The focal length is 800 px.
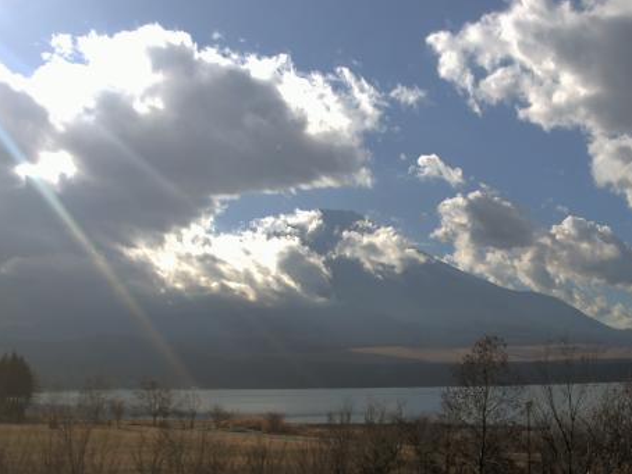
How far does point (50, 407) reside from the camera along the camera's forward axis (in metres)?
39.2

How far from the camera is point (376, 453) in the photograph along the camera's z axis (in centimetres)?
4207

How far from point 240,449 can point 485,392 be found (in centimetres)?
1356

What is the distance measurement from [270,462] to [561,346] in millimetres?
25912

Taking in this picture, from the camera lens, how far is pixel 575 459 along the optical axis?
3664 centimetres

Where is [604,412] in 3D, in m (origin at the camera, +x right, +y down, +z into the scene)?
(13.81, 8.39, 37.62)

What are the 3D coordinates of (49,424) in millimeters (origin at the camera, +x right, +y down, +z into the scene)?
(-10421, 7364, 31141)

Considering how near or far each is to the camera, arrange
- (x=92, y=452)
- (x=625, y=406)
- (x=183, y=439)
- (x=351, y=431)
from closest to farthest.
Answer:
(x=92, y=452) < (x=183, y=439) < (x=625, y=406) < (x=351, y=431)

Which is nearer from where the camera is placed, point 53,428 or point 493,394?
point 53,428

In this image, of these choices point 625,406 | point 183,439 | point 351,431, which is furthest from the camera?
point 351,431

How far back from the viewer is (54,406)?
37593mm

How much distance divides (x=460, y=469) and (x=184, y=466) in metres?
23.3

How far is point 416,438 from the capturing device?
51221mm

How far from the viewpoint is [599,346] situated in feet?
180

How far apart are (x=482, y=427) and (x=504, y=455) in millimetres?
4970

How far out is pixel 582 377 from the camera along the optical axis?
163 feet

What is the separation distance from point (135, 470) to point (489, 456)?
67.0ft

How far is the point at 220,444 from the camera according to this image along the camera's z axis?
36618 millimetres

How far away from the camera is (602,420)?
3878 centimetres

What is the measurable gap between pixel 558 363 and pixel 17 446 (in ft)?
182

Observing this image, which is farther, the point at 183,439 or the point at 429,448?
the point at 429,448

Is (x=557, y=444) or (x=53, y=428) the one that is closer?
(x=53, y=428)

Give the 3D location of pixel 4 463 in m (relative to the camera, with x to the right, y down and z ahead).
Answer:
(-9.25, 6.76, 23.67)
